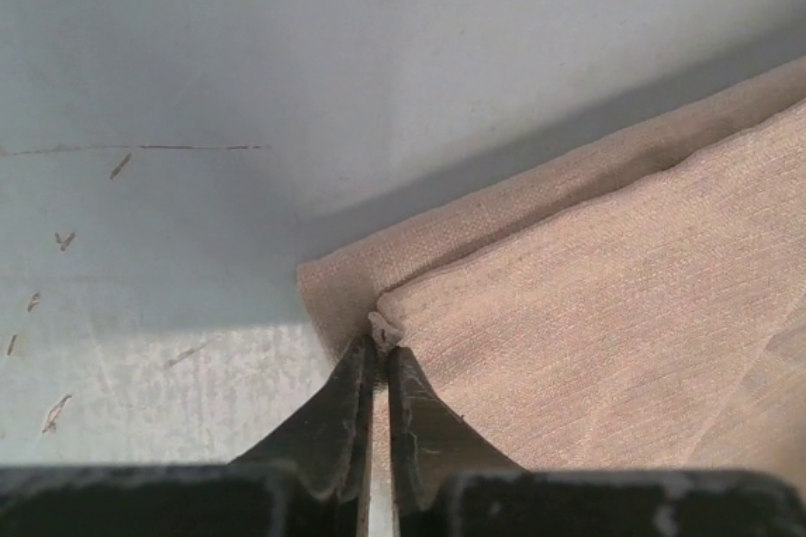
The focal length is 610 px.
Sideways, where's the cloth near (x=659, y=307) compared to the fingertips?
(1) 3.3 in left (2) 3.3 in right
(2)
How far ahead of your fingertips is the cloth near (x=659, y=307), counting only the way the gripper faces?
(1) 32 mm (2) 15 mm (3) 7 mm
(1)
